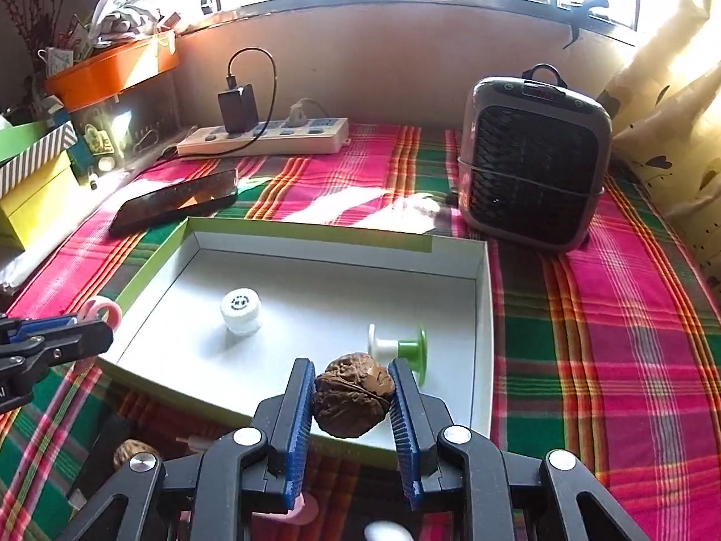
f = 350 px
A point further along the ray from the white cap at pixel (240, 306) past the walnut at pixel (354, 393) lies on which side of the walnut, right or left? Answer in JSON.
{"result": "right"}
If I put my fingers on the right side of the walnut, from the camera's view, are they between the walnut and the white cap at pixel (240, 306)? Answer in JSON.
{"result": "no"}
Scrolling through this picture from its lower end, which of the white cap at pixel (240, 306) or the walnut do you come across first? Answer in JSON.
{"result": "the walnut"}
